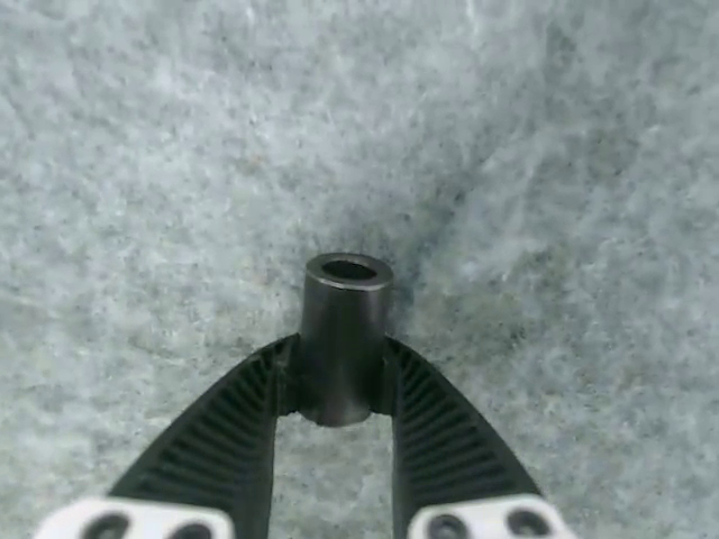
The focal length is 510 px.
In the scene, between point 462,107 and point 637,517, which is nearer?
point 462,107

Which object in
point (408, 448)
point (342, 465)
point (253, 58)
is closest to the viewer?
point (408, 448)

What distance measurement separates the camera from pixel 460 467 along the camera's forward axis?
86mm

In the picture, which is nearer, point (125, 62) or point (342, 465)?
point (125, 62)

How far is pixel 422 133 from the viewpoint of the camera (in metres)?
0.116

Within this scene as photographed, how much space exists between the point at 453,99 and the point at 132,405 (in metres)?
0.108

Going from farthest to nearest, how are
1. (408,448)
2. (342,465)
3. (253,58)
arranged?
(342,465)
(253,58)
(408,448)

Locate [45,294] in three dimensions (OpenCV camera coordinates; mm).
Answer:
(-78, 6, 122)

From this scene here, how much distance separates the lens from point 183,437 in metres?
0.088

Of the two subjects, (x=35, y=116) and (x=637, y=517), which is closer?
(x=35, y=116)

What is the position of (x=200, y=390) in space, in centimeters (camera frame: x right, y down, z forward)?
(-4.3, 3.0, 12.8)

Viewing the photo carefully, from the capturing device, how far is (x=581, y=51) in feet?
0.371

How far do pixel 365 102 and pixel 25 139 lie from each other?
0.077 m

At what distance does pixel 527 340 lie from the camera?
0.416 ft

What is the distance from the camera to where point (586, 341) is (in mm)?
127

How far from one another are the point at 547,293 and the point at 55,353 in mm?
122

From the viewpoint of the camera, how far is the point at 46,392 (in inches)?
4.99

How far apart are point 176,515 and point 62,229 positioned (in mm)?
78

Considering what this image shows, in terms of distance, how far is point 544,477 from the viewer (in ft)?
0.444

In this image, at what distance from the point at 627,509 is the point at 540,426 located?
0.036m

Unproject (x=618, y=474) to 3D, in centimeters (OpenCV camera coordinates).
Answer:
(6.6, 5.4, 13.5)

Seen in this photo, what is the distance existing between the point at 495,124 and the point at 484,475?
0.247ft

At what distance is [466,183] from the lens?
4.66 inches
